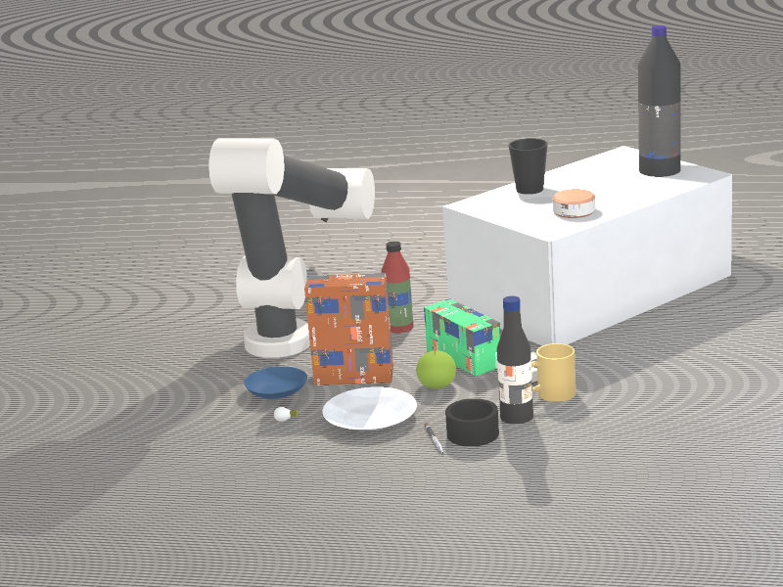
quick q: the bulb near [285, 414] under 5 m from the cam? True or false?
True
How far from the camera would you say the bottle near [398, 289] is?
Roughly 3.2 m
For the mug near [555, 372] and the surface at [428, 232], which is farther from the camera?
The surface at [428, 232]
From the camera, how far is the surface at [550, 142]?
Roughly 4.4 m
